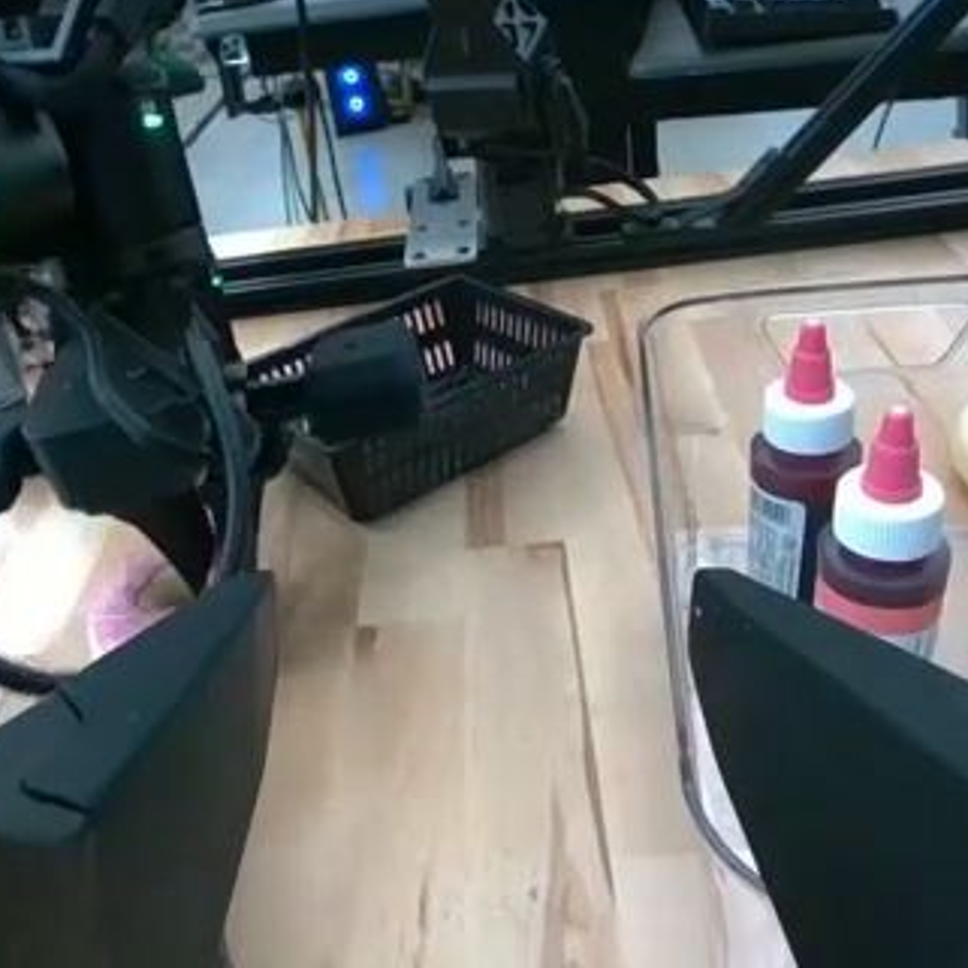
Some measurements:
Should someone behind the camera, looking the same way, grab the bottle seen at 885,541 with their right or left hand to avoid reaching across their body? right
If the gripper sweeps from the far left of the camera view to the far right, does it pass the bottle seen at 885,541 after or before passing its current position? after
